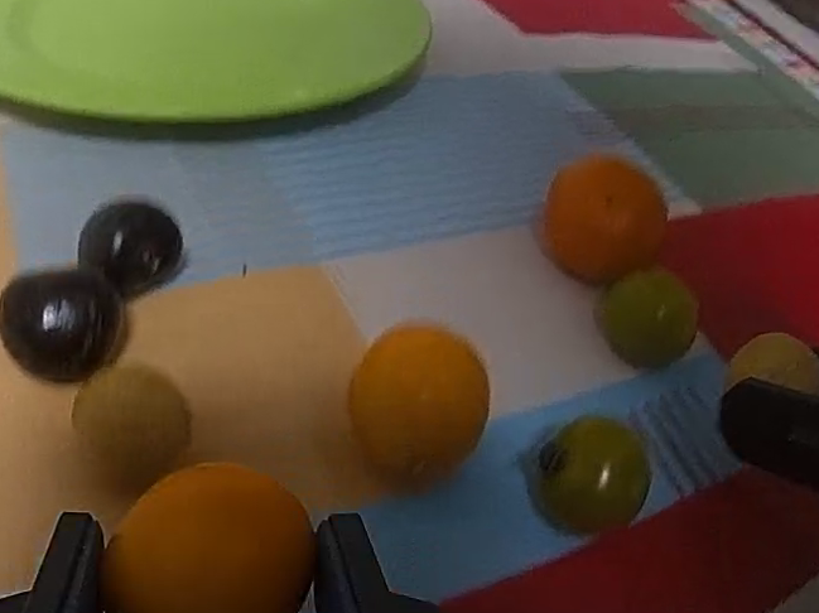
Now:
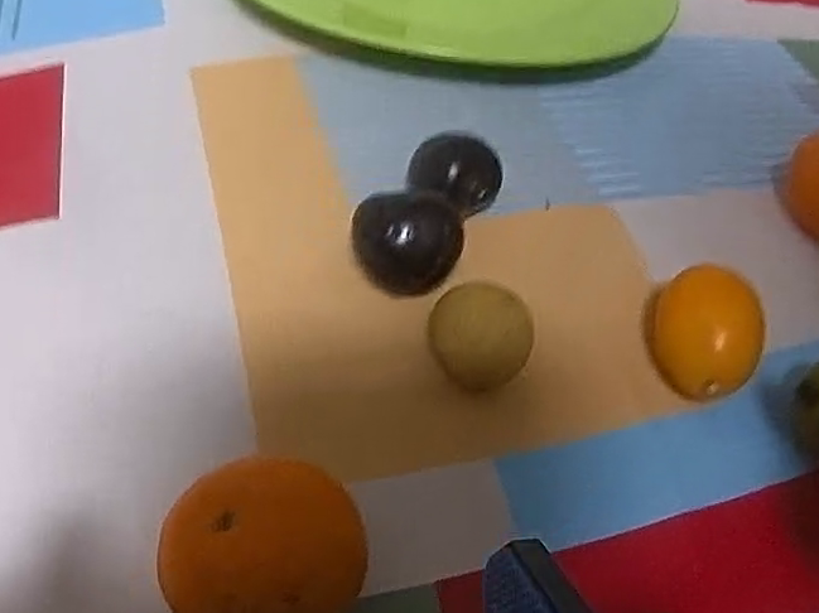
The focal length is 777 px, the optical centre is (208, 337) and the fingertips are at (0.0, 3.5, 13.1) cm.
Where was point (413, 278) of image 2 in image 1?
[59, 363]
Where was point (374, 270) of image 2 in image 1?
[21, 357]
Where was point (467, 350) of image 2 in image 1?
[111, 442]
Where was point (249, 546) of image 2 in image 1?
out of view
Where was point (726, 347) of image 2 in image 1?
[434, 419]
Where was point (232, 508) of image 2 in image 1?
out of view
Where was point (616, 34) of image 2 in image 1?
[353, 77]
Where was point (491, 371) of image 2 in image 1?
[141, 464]
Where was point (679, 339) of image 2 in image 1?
[376, 414]
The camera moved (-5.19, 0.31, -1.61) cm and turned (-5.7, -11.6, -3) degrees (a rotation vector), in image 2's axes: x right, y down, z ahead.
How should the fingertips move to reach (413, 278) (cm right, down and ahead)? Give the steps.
Same point in image 1: (59, 363)
Lens distortion: small
With the camera's turn undone = (59, 363) rotated by (5.7, 11.6, 3) degrees = (219, 282)
Shift in x = 219 - 413 = -194 px
Pixels from centre = 219 - 208 = 11 px
Depth = (focal length * move right - pixels from centre * move ahead) / shift = (777 * (-5.19) - 11 * (-1.61)) / (-194) = (-4032.63 - (-17.71)) / (-194) = -4014.92 / (-194) = 20.7 cm
Right of the camera = (x - centre x) * depth / focal length = (413 - 208) * 20.7 / 777 = 5.5 cm
Down from the camera = (y - centre y) * depth / focal length = (278 - 337) * 20.7 / 777 = -1.6 cm
From the fingertips = (right, down, depth) - fingertips = (5.5, -1.6, 20.7) - (0.0, 3.5, 13.1) = (5.5, -5.1, 7.6) cm
Between the fingers? no
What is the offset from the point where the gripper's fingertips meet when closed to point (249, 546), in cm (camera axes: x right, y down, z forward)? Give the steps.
Same point in image 1: out of view, so can't triangulate
Depth ≈ 13.8 cm
Right of the camera = (x - centre x) * depth / focal length = (249 - 208) * 13.8 / 777 = 0.7 cm
Down from the camera = (y - centre y) * depth / focal length = (546 - 337) * 13.8 / 777 = 3.7 cm
From the fingertips = (right, down, depth) - fingertips = (0.7, 3.7, 13.8) - (0.0, 3.5, 13.1) = (0.7, 0.2, 0.7) cm
Between the fingers? maybe
